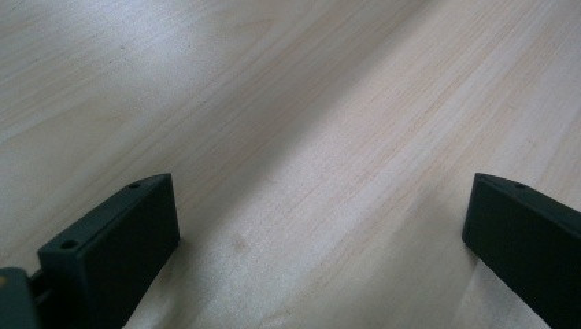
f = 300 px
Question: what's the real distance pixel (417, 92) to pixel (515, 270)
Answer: Approx. 9.9 cm

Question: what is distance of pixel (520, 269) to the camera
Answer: Approx. 7.3 cm

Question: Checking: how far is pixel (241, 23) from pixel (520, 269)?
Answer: Approx. 17.2 cm

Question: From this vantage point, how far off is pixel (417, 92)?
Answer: Approx. 15.0 cm

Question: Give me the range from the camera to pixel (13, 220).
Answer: Approx. 11.9 cm

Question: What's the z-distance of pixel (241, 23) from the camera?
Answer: Approx. 17.5 cm

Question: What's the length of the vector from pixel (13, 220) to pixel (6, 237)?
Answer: Approx. 0.7 cm

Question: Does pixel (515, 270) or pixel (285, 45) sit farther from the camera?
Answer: Pixel (285, 45)

